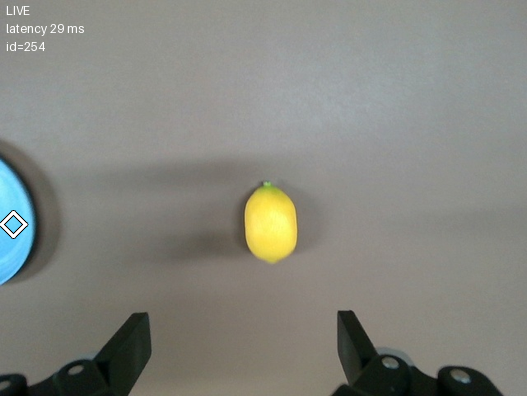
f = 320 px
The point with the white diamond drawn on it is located 0.381 m from the end effector's fingertips.
